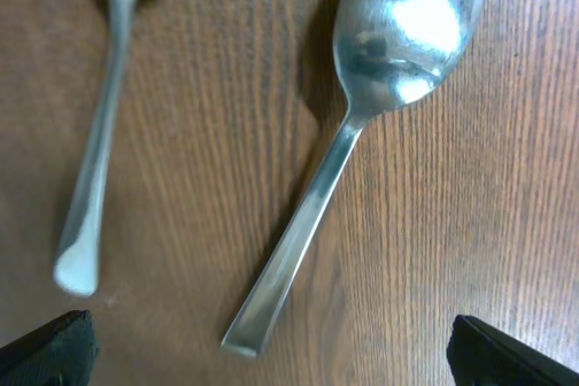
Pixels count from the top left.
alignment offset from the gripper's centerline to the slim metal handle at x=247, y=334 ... 0.4 inches left, 2.4 inches down
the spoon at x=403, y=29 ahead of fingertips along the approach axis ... 1.7 inches
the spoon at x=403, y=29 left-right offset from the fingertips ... 1.5 inches right
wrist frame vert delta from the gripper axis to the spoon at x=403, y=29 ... 2.8 inches up
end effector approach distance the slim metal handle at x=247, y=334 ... 2.3 inches
